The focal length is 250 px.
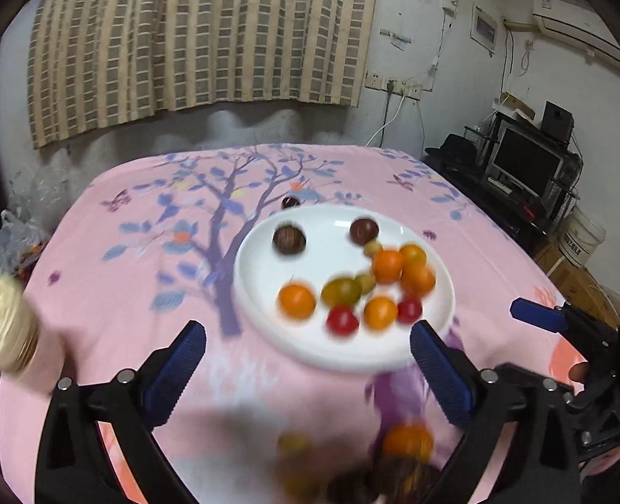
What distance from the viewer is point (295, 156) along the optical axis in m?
0.56

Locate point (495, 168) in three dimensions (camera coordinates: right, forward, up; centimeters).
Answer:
(115.5, 118.9, 51.9)

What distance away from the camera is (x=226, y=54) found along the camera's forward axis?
67.1 centimetres

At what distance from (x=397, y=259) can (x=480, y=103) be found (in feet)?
5.04

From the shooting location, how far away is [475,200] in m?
0.98

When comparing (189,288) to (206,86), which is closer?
(189,288)

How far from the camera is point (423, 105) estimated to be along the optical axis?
3.506 feet

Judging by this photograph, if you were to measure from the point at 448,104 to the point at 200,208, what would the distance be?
1.41 metres

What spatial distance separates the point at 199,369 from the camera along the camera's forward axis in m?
0.20

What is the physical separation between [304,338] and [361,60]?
3.235 ft

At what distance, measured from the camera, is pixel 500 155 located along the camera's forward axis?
3.670ft

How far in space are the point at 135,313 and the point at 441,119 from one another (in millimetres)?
1536

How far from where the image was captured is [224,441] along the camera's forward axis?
0.15m

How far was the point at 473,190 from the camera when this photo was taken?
0.98 meters

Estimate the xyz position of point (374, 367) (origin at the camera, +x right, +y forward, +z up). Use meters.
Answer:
(0.052, 0.184, -0.093)

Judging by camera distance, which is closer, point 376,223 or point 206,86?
point 376,223

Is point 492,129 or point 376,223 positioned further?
point 492,129

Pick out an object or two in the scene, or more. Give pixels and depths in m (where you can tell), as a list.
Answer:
- cream-lidded jar (8, 324)
- dark brown fruit (289, 239): 0.308 m
- white oval plate (331, 226): 0.362 m
- blurred orange (418, 279): 0.271 m
- small dark fruit (291, 202): 0.391 m
